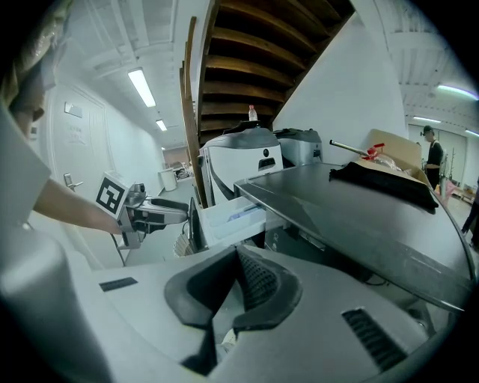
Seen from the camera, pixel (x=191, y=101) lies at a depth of 123cm.
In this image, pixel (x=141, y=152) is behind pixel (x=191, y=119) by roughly 118cm.
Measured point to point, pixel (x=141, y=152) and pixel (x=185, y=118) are 232cm apart.
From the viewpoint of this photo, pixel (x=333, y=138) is 101cm away.
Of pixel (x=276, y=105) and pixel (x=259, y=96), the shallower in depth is pixel (x=259, y=96).
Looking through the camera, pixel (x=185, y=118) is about 128cm away.
